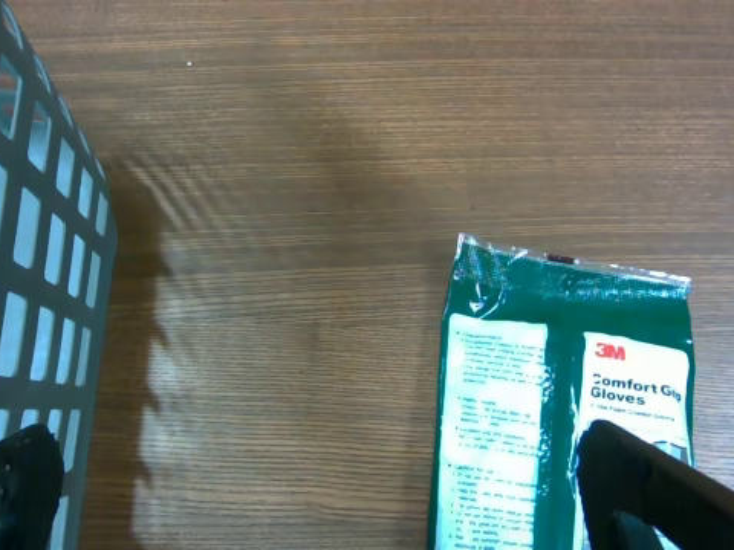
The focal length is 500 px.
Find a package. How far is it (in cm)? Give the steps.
Pixel: (566, 353)
Edges: (439, 390), (692, 407)
Apparent size = sqrt((692 - 439)^2 + (407 - 390)^2) = 254 px
Physical size ≈ 13.0 cm
Distance from the camera = focal length * physical size / apparent size = 500 * 13.0 / 254 = 25.6 cm
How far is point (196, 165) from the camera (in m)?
0.31
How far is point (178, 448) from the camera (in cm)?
26.3
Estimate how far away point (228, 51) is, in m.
0.33
